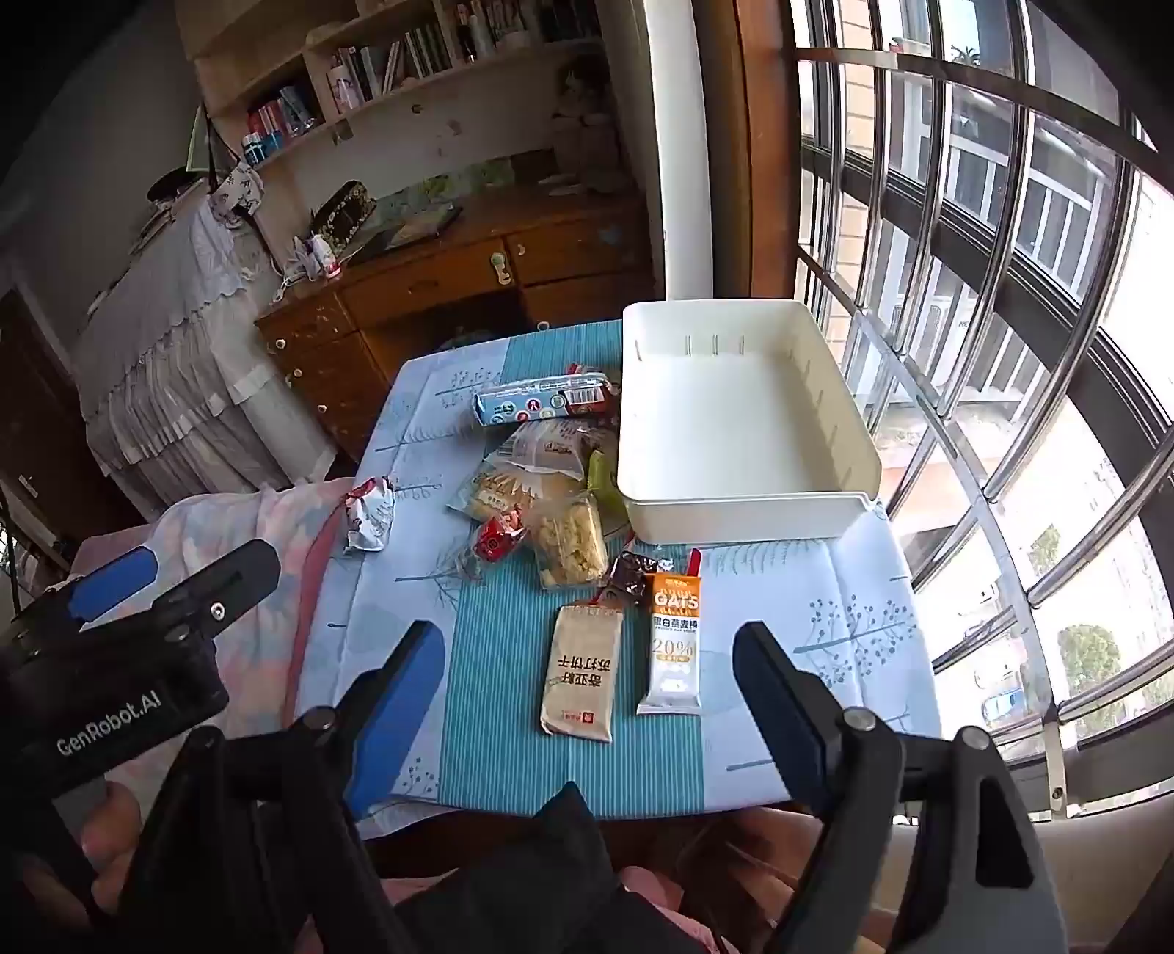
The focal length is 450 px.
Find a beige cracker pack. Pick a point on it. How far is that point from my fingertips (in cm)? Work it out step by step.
Where the fingertips would meet: at (592, 630), depth ≈ 12.9 cm
Beige cracker pack: at (584, 672), depth ≈ 35.9 cm
Forward = object depth − fingertip depth = 35.9 − 12.9 = 23.0 cm
Right of the fingertips ≈ -0.5 cm
Down from the fingertips ≈ 10.3 cm
Distance = √(forward² + right² + down²) = √(23.0² + (-0.5)² + 10.3²) = 25.2 cm
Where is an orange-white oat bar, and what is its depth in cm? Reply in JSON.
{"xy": [673, 643], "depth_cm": 35.2}
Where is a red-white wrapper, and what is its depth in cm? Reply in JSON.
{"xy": [371, 514], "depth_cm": 45.8}
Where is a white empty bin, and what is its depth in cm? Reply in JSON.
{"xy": [742, 412], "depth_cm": 51.3}
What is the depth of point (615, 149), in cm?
101.3
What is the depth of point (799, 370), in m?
0.533
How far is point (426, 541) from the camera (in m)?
0.483
